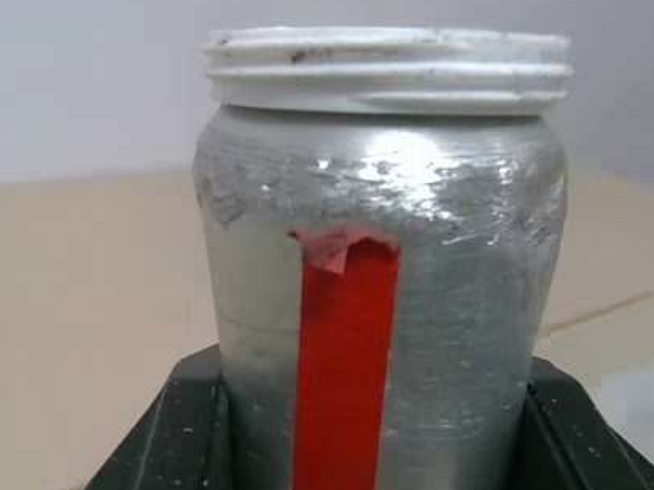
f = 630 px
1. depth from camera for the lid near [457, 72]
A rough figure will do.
0.06 m.
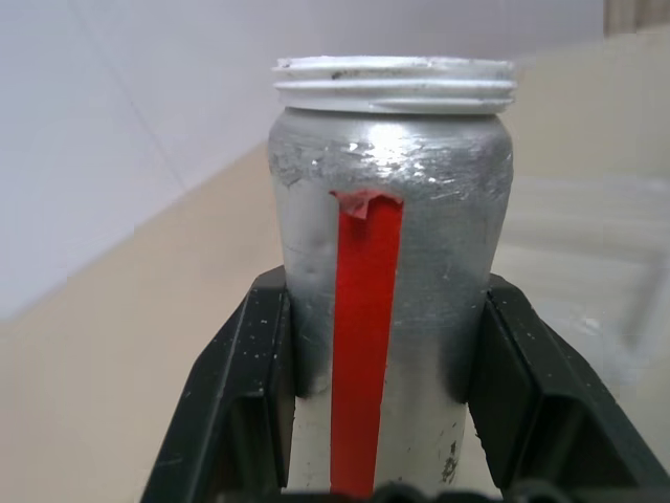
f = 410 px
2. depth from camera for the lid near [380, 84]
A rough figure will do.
0.06 m.
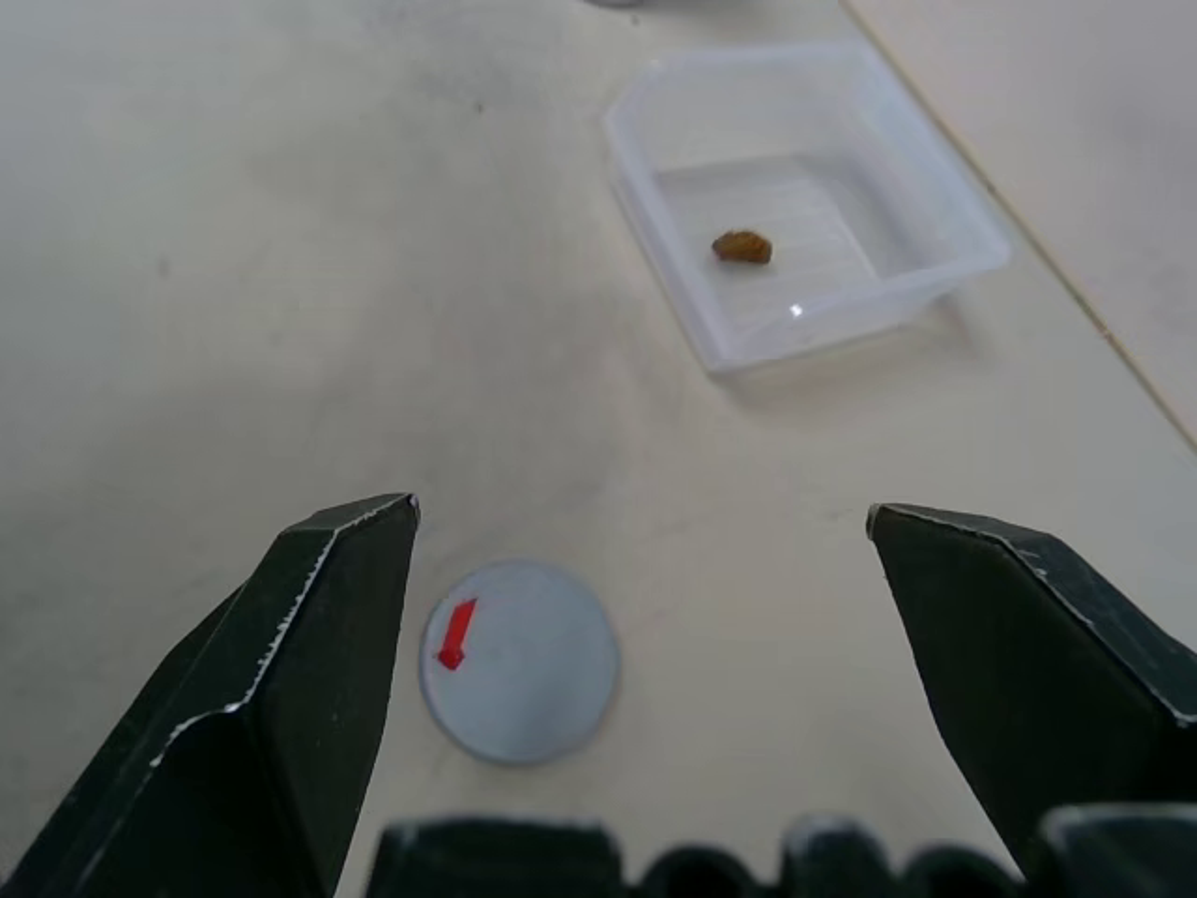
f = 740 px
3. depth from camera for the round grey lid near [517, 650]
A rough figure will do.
0.18 m.
